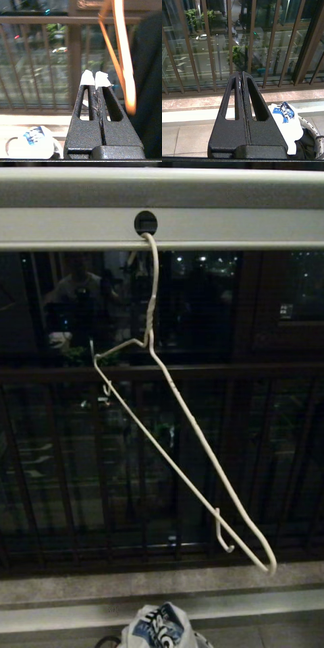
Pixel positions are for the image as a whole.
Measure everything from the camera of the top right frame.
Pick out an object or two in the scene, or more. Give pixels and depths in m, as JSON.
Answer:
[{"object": "basket", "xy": [314, 137], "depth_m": 0.901}, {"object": "T-shirt", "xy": [286, 119], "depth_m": 0.876}]

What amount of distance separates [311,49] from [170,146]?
1.294 metres

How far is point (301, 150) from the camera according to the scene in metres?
0.855

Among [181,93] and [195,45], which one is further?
[181,93]

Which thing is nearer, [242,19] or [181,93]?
[242,19]

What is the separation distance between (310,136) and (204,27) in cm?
88.4

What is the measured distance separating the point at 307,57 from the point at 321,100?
400mm

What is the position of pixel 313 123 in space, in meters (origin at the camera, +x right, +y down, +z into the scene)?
(0.606, 0.370, 1.345)

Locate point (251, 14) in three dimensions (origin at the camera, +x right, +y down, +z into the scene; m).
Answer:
(0.039, -0.357, 0.788)

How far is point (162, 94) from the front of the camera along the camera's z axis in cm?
109.7

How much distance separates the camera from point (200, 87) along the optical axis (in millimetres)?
1132

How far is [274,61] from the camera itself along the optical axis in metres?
1.065

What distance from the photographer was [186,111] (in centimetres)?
118.0

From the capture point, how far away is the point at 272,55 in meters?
1.022

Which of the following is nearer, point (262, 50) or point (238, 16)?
point (238, 16)

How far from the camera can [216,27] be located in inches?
32.11

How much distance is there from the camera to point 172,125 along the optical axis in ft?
4.078

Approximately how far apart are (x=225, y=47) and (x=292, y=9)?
42.3 cm
